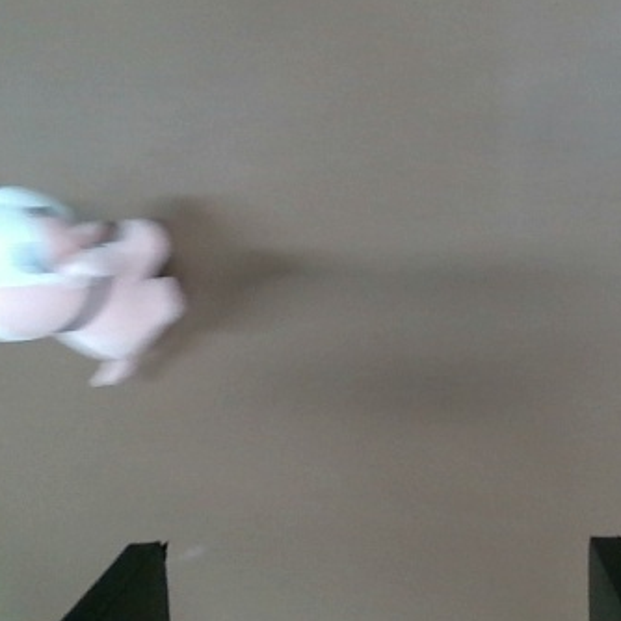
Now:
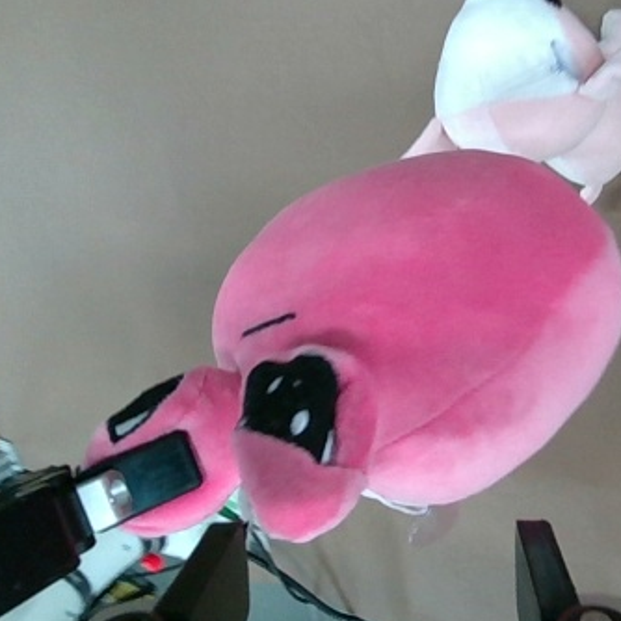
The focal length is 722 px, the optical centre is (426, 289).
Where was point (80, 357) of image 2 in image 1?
out of view
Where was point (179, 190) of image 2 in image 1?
out of view
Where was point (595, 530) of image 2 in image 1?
out of view
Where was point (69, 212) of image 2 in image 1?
out of view
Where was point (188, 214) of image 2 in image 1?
out of view
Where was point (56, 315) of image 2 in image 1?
out of view
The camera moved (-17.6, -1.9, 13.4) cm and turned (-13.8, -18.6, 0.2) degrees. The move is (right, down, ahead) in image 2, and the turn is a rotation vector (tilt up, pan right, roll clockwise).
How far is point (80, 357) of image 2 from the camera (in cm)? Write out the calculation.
Match in image 1: out of view, so can't triangulate
Depth by eye ≈ 115.3 cm
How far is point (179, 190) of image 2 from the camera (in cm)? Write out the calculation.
Match in image 1: out of view, so can't triangulate
Depth by eye ≈ 85.3 cm
